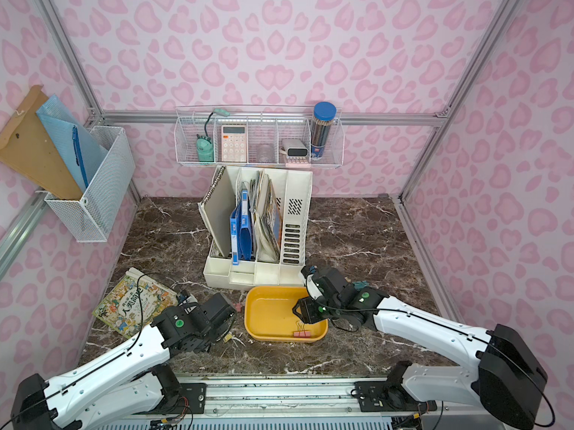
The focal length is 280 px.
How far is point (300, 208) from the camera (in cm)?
107.2
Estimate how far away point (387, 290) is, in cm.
95.1
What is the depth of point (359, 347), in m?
0.83
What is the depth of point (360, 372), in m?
0.79
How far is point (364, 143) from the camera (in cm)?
107.1
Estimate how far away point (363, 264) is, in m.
1.01
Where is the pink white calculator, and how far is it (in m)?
(233, 142), 0.968 m
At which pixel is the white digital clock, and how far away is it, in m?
(293, 149), 0.901 m
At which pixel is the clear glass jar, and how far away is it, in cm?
(265, 153), 97.2 cm
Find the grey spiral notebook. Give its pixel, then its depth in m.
(216, 204), 0.831 m
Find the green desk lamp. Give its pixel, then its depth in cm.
(205, 147), 92.4 cm
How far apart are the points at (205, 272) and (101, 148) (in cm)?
50.3
